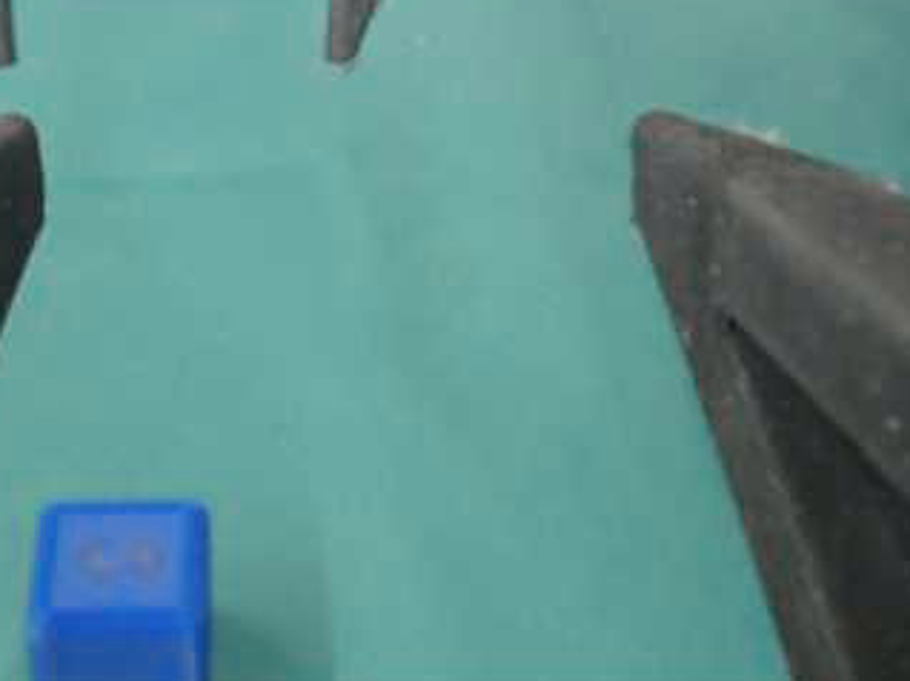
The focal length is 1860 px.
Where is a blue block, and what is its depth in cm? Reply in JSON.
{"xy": [121, 608], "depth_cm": 40.2}
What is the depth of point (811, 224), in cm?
11.8
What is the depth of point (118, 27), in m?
0.652
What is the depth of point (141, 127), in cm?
60.8
